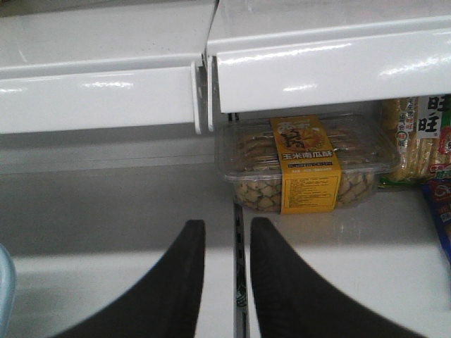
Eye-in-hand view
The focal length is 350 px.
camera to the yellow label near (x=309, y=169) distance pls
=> 43.5 cm
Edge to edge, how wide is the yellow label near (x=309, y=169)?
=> 7.4 cm
